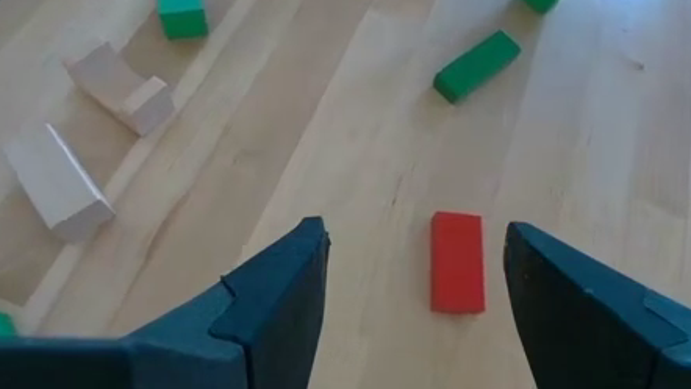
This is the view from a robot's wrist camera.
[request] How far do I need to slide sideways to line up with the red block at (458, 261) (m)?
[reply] Right by 0.044 metres
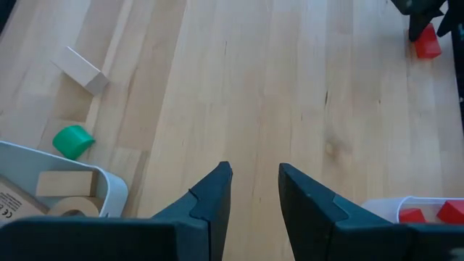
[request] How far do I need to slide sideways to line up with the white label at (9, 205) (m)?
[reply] Left by 0.260 metres
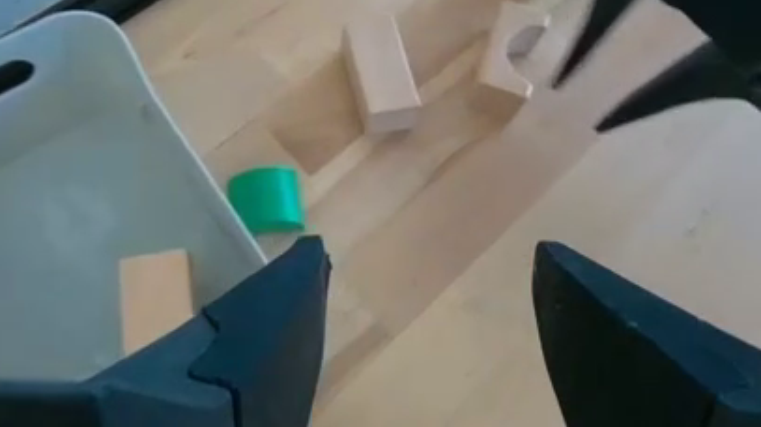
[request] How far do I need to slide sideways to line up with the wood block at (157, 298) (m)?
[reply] Left by 0.104 metres
